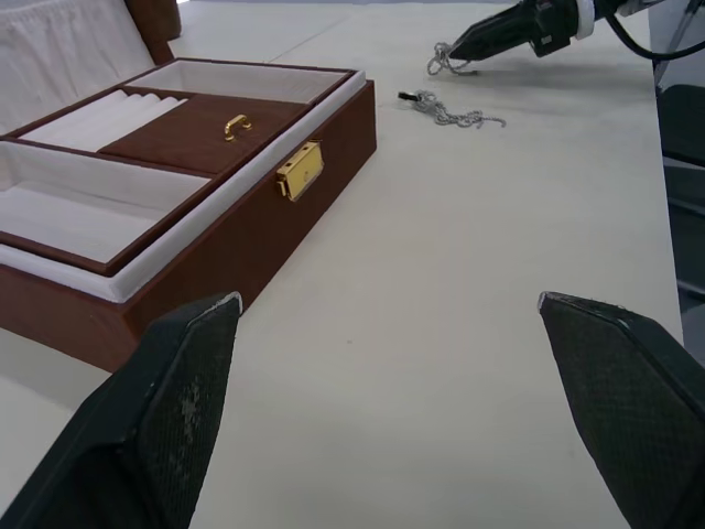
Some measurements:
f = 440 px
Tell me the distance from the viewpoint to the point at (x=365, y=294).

8.3 in

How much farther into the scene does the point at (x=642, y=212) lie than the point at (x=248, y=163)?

1.8 in

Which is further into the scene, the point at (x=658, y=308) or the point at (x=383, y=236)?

The point at (x=383, y=236)

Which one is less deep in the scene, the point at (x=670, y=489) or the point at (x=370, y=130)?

The point at (x=670, y=489)

